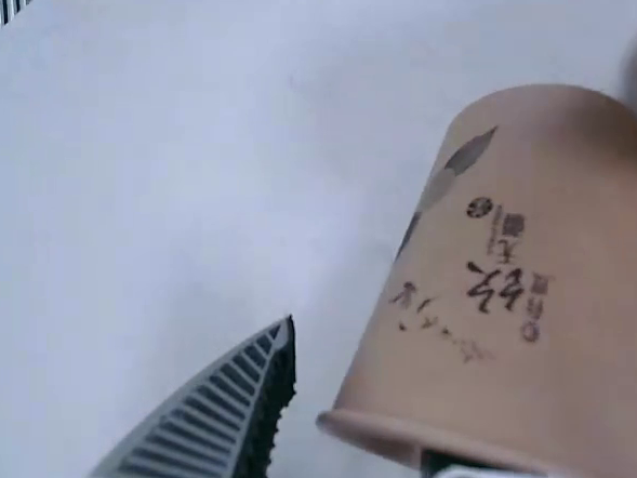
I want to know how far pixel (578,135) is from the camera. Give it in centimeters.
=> about 11.1 cm
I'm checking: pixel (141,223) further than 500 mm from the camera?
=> no
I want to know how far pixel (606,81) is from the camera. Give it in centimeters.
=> about 15.4 cm
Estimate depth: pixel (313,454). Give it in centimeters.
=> about 16.9 cm
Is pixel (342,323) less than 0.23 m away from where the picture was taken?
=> yes
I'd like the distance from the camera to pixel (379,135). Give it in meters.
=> about 0.185 m
